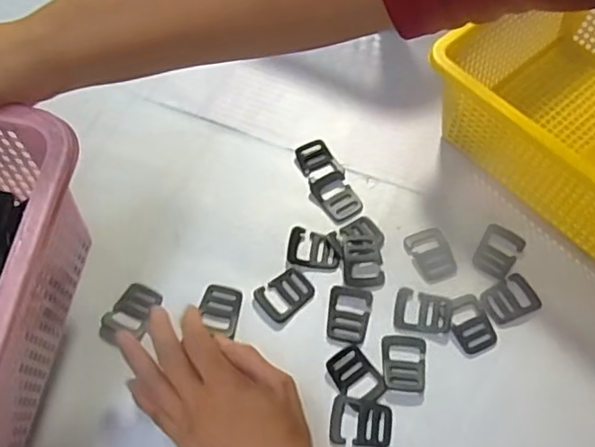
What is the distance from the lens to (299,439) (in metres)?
0.35

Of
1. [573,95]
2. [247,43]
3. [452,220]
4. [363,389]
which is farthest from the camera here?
[573,95]

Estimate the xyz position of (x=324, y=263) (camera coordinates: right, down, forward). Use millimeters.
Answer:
(22, 33, 479)

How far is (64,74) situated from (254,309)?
22.5 centimetres

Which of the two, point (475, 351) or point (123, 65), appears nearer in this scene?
point (123, 65)

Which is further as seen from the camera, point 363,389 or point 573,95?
point 573,95

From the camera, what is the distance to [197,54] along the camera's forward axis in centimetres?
31.1

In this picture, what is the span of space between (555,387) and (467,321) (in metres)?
0.08

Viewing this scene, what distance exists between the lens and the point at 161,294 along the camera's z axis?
0.47 metres

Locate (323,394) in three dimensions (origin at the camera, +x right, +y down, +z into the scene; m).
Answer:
(0.019, 0.125, 0.429)

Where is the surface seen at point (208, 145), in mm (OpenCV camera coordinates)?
(-80, -70, 530)

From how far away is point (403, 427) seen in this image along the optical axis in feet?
1.38

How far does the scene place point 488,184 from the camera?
0.53 meters

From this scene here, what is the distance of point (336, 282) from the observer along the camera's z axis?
47.0 centimetres

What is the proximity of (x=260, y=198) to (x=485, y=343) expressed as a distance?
0.716 ft

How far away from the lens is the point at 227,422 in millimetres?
346

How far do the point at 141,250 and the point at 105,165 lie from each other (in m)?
0.08

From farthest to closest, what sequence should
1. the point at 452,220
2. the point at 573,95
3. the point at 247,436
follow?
the point at 573,95 > the point at 452,220 > the point at 247,436

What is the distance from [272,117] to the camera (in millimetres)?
555

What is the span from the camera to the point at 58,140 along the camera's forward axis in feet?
1.02

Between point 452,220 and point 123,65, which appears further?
point 452,220

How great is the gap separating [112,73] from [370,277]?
25.5cm

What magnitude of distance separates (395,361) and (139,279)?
0.21 meters
